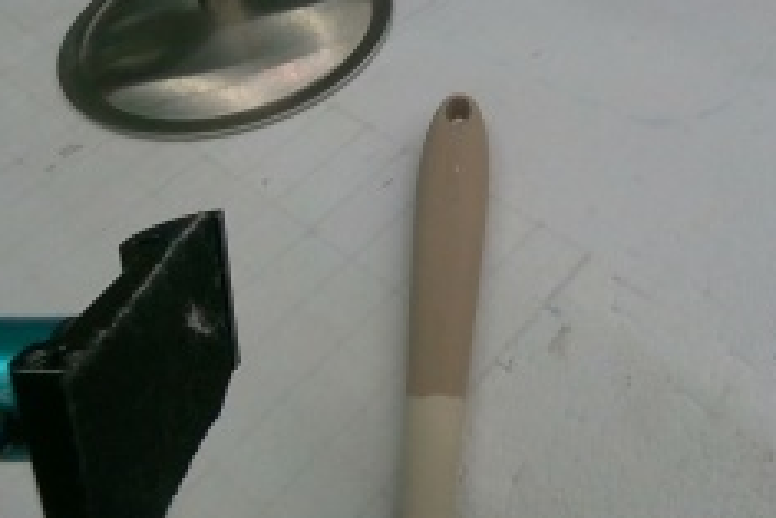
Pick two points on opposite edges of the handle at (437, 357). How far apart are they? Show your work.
Physical size ≈ 1.7 cm
Endpoints: (408, 356), (471, 360)
Size in pixels = √((471 - 408)² + (360 - 356)²) = 63 px
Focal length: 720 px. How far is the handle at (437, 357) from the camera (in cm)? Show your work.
Distance from the camera = focal length · physical size / size in pixels = 720 · 1.7 / 63 = 19.4 cm
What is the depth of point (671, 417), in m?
0.191
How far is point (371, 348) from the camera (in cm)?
21.1
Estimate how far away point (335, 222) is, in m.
0.243
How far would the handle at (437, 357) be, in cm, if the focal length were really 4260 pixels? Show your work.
Distance from the camera = focal length · physical size / size in pixels = 4260 · 1.7 / 63 = 115.0 cm
